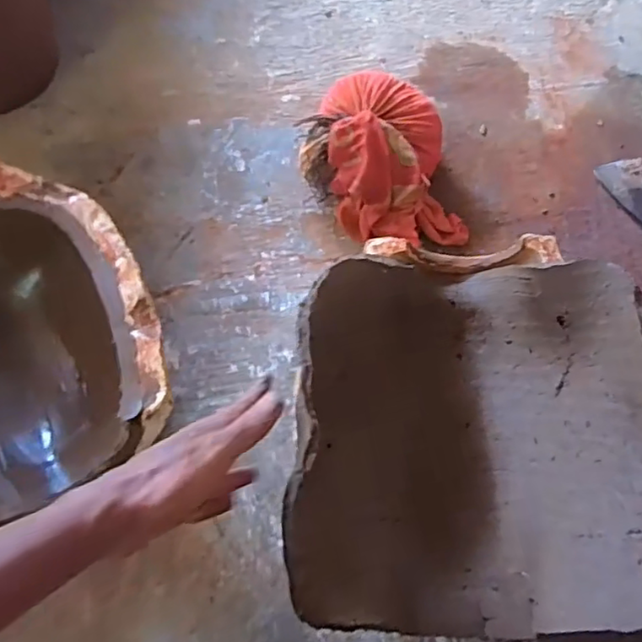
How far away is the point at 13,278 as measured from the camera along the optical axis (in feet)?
2.297

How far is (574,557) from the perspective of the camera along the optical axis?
0.468m

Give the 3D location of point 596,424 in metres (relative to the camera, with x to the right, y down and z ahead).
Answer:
(0.243, 0.089, 0.490)

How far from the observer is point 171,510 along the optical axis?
1.243 feet

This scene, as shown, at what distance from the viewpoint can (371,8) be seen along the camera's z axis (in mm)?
875

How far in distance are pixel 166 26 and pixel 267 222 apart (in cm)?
37.4

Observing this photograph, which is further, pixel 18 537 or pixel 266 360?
pixel 266 360

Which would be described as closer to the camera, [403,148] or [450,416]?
[450,416]

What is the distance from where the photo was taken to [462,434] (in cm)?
57.3

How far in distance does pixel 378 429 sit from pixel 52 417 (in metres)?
0.346

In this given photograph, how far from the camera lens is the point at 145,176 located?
808 mm

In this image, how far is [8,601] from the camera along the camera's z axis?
1.067 feet

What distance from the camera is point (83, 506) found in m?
0.360

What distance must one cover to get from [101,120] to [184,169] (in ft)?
0.478

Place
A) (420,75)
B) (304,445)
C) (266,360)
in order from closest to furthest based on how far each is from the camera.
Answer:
(304,445), (266,360), (420,75)

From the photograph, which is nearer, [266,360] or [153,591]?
[153,591]

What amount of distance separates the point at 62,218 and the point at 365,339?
1.076ft

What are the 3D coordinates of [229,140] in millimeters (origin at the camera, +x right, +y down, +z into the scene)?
(-117, -249, 810)

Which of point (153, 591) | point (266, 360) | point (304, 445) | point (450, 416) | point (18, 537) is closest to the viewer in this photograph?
point (18, 537)

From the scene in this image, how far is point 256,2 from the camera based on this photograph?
0.900m

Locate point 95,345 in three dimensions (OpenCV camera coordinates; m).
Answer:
(-0.239, 0.022, 0.699)

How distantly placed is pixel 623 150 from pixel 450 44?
30.1 cm

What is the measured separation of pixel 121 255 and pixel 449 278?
332 millimetres
